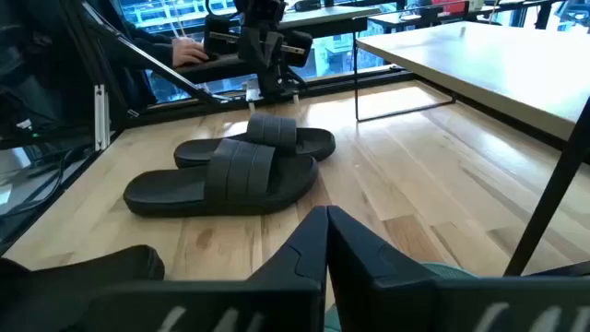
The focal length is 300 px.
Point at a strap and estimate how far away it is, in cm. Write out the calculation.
Pixel: (271, 132)
Edges: (248, 126), (296, 134)
Apparent size = √((296 − 248)² + (134 − 126)²) = 49 px
True size ≈ 7.1 cm
Depth = focal length × true size ÷ apparent size = 300 × 7.1 ÷ 49 = 43.5 cm
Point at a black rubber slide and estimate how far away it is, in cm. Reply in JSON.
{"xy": [251, 181], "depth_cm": 34.9}
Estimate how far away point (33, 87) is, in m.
0.68
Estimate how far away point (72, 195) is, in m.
0.46
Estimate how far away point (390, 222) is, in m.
0.32
